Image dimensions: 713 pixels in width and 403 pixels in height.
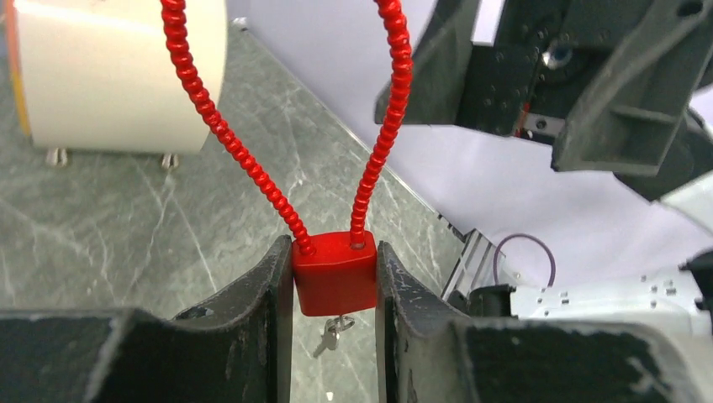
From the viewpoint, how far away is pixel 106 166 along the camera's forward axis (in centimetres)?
47.5

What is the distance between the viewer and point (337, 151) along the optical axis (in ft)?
2.377

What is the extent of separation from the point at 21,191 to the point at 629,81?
561 millimetres

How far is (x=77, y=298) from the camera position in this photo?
1.260ft

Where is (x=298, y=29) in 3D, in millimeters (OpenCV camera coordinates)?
(-124, -374, 776)

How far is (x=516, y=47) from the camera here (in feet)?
0.651

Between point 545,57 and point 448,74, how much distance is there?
0.177 feet

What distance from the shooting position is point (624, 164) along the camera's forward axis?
0.149 m

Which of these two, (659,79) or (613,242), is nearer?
(659,79)

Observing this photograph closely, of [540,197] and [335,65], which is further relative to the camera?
[335,65]

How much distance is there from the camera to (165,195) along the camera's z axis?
0.495 m

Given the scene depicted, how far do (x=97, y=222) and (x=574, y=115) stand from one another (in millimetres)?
498

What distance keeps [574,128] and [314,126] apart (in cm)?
64.2

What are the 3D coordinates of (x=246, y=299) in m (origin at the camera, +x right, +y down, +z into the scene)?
(-0.025, 0.022, 0.084)

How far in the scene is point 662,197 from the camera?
273 mm

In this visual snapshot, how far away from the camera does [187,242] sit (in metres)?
0.476

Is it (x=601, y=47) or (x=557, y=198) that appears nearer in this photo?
(x=601, y=47)
